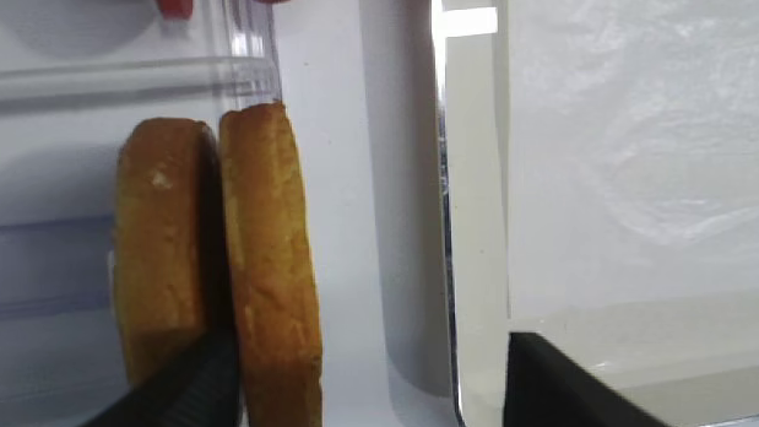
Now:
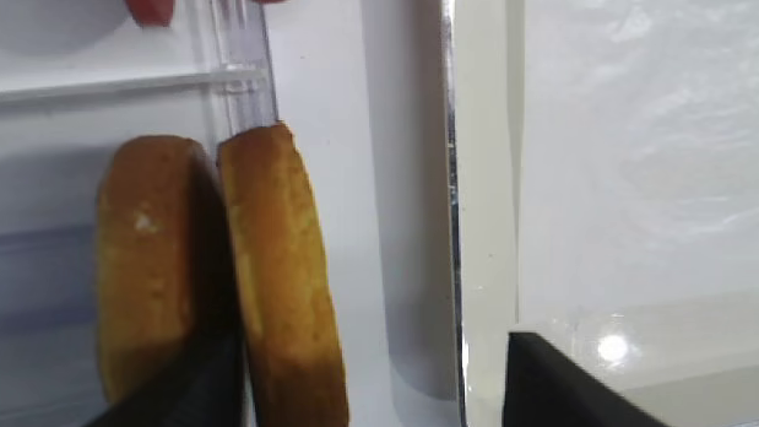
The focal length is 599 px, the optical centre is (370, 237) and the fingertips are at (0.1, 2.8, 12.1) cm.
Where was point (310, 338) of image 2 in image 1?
[287, 270]
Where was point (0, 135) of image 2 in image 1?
[29, 131]
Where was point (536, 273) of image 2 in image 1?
[526, 269]
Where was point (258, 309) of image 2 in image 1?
[241, 244]
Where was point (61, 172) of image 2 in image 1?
[83, 169]
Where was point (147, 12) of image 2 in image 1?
[170, 1]
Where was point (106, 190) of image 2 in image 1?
[127, 153]
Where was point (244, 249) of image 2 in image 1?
[232, 193]
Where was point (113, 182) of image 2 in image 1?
[134, 146]
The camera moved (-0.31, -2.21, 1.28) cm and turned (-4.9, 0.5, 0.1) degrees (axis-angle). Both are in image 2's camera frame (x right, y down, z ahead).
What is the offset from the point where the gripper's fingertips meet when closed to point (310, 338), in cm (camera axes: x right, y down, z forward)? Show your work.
Same point in image 1: (287, 270)
Lens distortion: small
Corrected for the turn = (287, 270) rotated by (4.9, -0.5, -0.1) degrees = (282, 219)
Parallax in y = 219 - 338 = -119 px
Pixels from centre = 219 - 237 = -18 px
Depth = (focal length * move down - pixels from centre * move ahead) / parallax = (599 * (-2.21) - (-18) * 1.28) / (-119) = (-1323.79 - (-23.04)) / (-119) = -1300.75 / (-119) = 10.9 cm
Right of the camera = (x - centre x) * depth / focal length = (310 - 370) * 10.9 / 599 = -1.1 cm
Down from the camera = (y - centre y) * depth / focal length = (338 - 237) * 10.9 / 599 = 1.8 cm
From the fingertips = (right, down, depth) - fingertips = (-1.1, 1.8, 10.9) - (0.1, 2.8, 12.1) = (-1.2, -1.0, -1.2) cm
Between the fingers? maybe
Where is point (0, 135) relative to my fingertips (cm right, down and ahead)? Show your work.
Same point in image 1: (29, 131)
Lens distortion: small
Corrected for the turn = (29, 131) rotated by (4.9, -0.5, -0.1) degrees = (15, 77)
Parallax in y = 77 - 135 = -58 px
Pixels from centre = 77 - 237 = -160 px
Depth = (focal length * move down - pixels from centre * move ahead) / parallax = (599 * (-2.21) - (-160) * 1.28) / (-58) = (-1323.79 - (-204.8)) / (-58) = -1118.99 / (-58) = 19.3 cm
Right of the camera = (x - centre x) * depth / focal length = (0 - 370) * 19.3 / 599 = -11.9 cm
Down from the camera = (y - centre y) * depth / focal length = (135 - 237) * 19.3 / 599 = -3.3 cm
From the fingertips = (right, down, depth) - fingertips = (-11.9, -3.3, 19.3) - (0.1, 2.8, 12.1) = (-12.0, -6.1, 7.2) cm
Between the fingers? no
